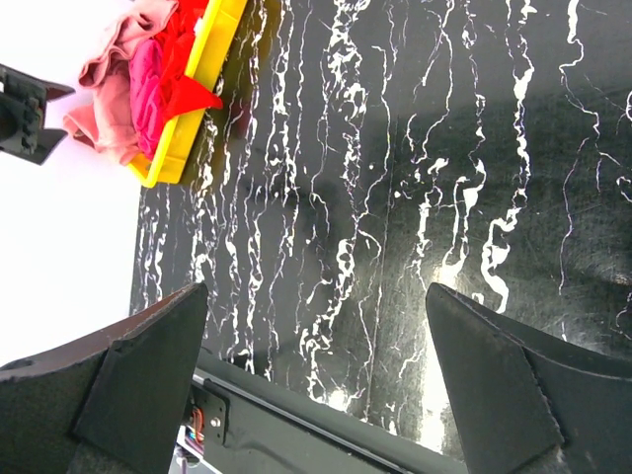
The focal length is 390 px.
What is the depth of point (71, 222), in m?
0.75
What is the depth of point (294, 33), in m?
0.54
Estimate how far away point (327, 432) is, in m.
0.47
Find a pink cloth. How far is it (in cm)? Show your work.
Position in the image: (145, 64)
Opposite edges: (145, 41), (147, 157)
Apparent size = sqrt((147 - 145)^2 + (157 - 41)^2) = 116 px
Actual size ≈ 18.6 cm
Depth = focal length * actual size / apparent size = 390 * 18.6 / 116 = 62.5 cm
